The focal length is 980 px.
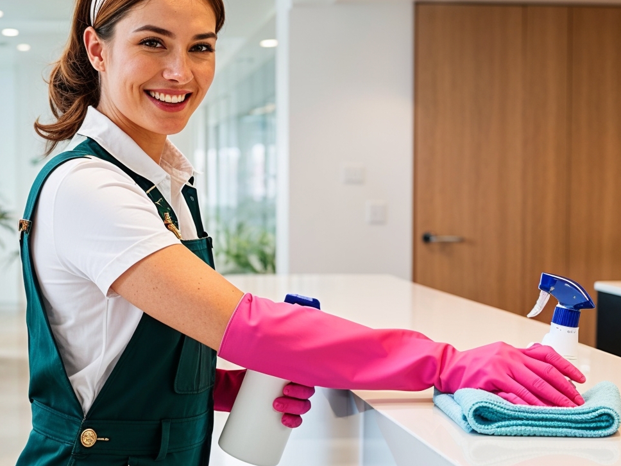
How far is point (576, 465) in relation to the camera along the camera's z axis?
43.2 inches

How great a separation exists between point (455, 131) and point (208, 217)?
2603 mm

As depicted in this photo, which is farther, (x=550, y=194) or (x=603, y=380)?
(x=550, y=194)

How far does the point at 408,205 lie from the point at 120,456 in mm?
4476

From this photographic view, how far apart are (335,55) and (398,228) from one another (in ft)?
3.37

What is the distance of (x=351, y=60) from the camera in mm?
5508

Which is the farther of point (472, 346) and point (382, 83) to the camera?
point (382, 83)

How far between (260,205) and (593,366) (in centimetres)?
461

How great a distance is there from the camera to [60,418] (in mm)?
1219

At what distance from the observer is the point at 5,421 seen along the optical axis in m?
5.28

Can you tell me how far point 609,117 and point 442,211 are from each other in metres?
1.07

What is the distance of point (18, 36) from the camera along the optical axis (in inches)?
332

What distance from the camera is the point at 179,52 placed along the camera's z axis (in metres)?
1.32

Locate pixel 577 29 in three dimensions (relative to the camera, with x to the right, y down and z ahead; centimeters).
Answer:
(148, -113, 566)

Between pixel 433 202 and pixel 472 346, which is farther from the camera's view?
pixel 433 202

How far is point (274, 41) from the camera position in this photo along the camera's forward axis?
6.07 m

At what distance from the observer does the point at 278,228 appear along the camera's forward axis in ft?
19.0

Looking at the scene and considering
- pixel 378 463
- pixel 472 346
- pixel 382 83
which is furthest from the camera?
pixel 382 83

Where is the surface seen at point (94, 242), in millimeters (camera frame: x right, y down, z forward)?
(-252, 11, 1126)

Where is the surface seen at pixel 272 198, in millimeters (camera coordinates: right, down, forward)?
(-237, -215, 6046)

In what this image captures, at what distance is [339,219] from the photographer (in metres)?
5.52

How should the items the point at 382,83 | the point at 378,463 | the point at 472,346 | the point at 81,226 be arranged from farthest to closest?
the point at 382,83, the point at 472,346, the point at 378,463, the point at 81,226

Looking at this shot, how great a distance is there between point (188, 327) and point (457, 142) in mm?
4625
